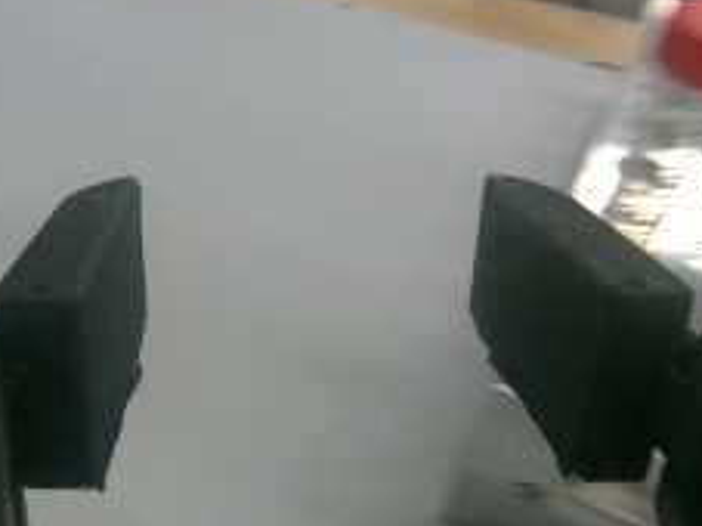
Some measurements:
Can you estimate how far the spot at pixel column 239, row 215 is from the spot at pixel column 295, row 181 (inches)?
=> My estimate is 1.2 in.
What distance separates the spot at pixel column 63, row 69 from the camera (inches)?
=> It's roughly 13.4 in from the lens.
depth from camera for the spot at pixel column 295, row 181
In inches, please.
=> Looks like 11.6 in.
How far away does the spot at pixel column 239, row 215 sit from the point where this was shot (inches)?
=> The depth is 11.0 in.
What's the straight distance from the spot at pixel column 63, row 69 over to the spot at pixel column 221, row 128 (inches)?
=> Around 4.0 in.
